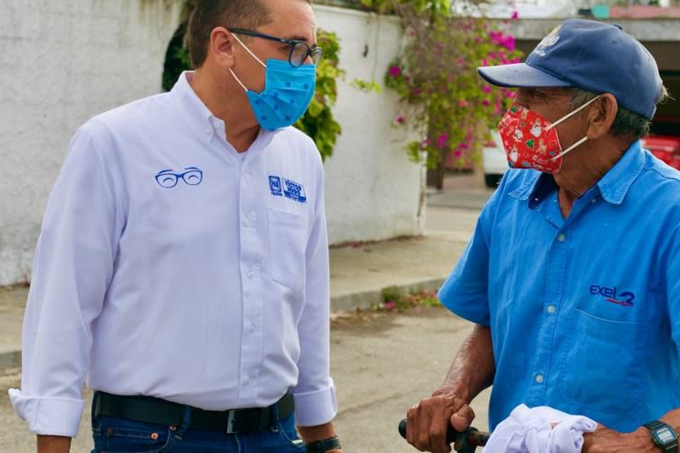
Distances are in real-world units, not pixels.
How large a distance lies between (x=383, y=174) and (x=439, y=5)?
199 centimetres

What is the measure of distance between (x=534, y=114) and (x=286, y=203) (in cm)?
57

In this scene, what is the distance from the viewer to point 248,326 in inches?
117

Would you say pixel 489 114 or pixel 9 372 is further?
pixel 489 114

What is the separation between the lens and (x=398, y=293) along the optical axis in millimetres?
12694

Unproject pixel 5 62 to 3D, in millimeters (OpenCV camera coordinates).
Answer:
(-2580, -1268, 11318)

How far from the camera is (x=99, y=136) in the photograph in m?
2.91

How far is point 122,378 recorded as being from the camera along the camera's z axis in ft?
9.51

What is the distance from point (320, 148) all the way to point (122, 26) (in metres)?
2.36

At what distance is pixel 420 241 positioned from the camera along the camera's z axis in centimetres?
1685

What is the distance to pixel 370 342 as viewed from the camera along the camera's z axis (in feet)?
34.9

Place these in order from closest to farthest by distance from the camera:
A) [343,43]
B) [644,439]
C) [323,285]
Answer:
1. [644,439]
2. [323,285]
3. [343,43]

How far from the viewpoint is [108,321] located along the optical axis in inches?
115

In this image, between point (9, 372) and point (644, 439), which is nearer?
point (644, 439)

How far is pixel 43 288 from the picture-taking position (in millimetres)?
2879

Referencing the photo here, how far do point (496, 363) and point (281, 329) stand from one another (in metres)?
0.49

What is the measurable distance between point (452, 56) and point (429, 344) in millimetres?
5929

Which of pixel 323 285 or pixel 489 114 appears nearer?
pixel 323 285

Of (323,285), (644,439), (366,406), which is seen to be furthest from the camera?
(366,406)

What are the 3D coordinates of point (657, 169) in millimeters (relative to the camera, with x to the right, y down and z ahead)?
(653, -117, 2924)

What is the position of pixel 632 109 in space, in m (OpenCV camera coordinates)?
(0.60, -0.24, 2.92)

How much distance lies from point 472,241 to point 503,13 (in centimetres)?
1747

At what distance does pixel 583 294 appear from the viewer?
2.82 metres
